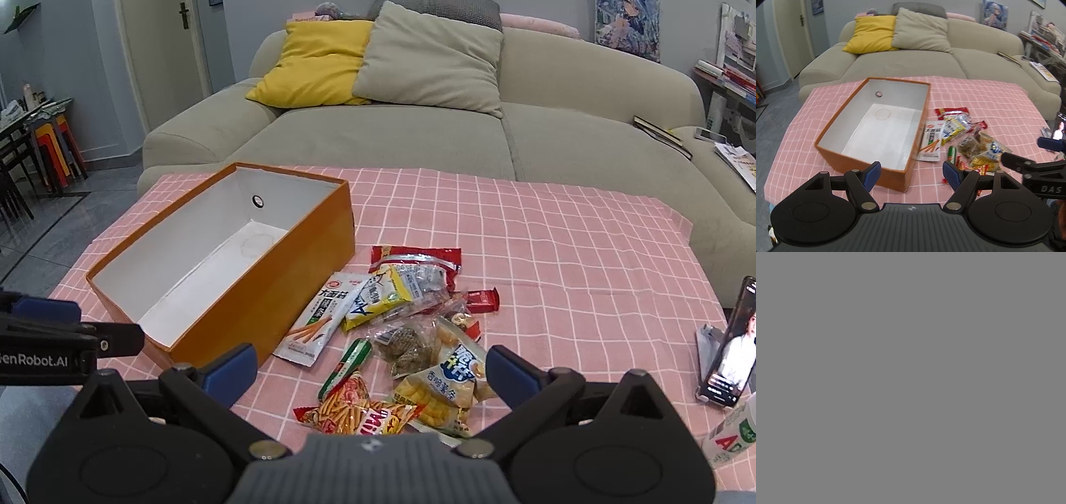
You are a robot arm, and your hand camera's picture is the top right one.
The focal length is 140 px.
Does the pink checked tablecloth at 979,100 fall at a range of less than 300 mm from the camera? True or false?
False.
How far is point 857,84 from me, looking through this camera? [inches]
24.5 in.
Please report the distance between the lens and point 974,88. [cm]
61.4 cm.
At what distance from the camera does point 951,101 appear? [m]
0.535 m.
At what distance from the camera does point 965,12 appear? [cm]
102.2 cm.
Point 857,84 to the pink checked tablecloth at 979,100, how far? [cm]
54.9 cm.
